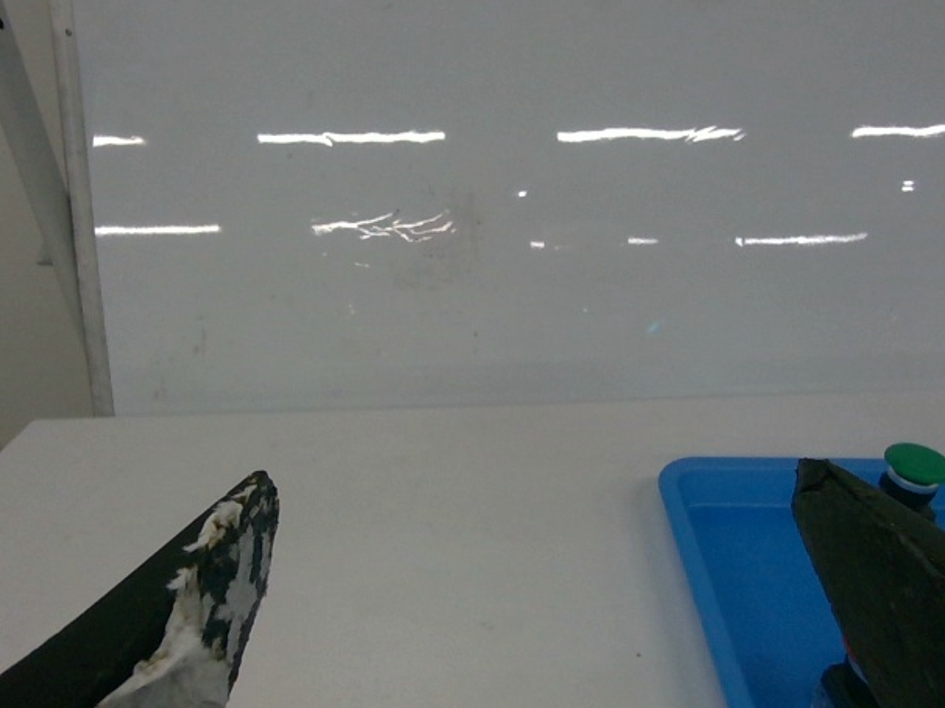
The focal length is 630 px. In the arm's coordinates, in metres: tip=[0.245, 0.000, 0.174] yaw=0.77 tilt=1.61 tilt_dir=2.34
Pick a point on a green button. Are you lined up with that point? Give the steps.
Green button: at (914, 462)
Spot straight below the gripper: below the picture
Gap right in the picture ≈ 0.264 m
Gap up in the picture ≈ 0.244 m
Picture right, in the arm's axes = (cos(yaw), sin(yaw)) = (cos(0.77), sin(0.77)) = (0.718, 0.696)
Picture up, in the arm's axes = (-sin(yaw), cos(yaw)) = (-0.696, 0.718)
Move = gap right · picture right + gap up · picture up = 0.264 · (0.718, 0.696) + 0.244 · (-0.696, 0.718) = (0.020, 0.359) m
New position = tip + move = (0.245, 0.000) + (0.020, 0.359) = (0.265, 0.359) m
Length of the move = √(0.020² + 0.359²) = 0.360 m
Lined up (within 0.02 m)? 0.360 ≥ 0.02, so no
